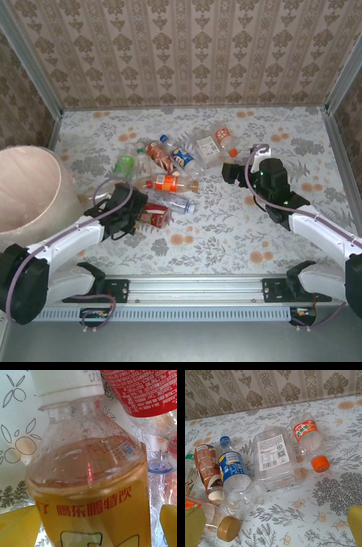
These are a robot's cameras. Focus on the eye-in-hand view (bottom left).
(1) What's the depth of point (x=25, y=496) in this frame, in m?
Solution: 0.104m
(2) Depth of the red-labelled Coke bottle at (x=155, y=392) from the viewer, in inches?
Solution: 2.9in
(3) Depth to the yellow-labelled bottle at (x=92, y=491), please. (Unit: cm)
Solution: 5.7cm
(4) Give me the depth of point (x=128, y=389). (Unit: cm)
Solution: 8.1cm
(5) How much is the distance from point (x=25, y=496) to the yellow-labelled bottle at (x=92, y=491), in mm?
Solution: 67mm
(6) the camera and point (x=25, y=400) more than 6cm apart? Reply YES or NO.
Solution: YES
